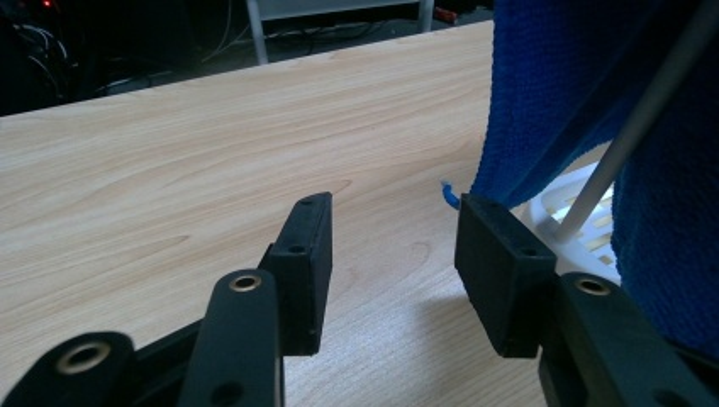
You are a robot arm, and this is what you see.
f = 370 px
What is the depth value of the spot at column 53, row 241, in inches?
8 inches or so.
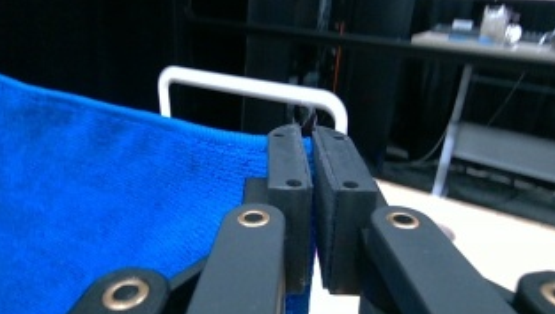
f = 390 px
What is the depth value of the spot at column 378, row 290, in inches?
3 inches or so.
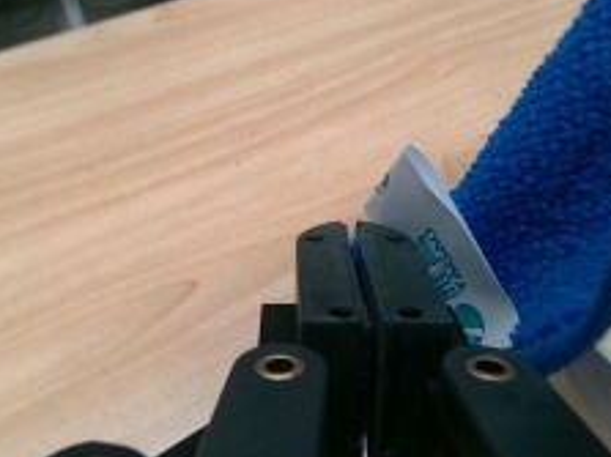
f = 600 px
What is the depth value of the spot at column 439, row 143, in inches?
9 inches or so.
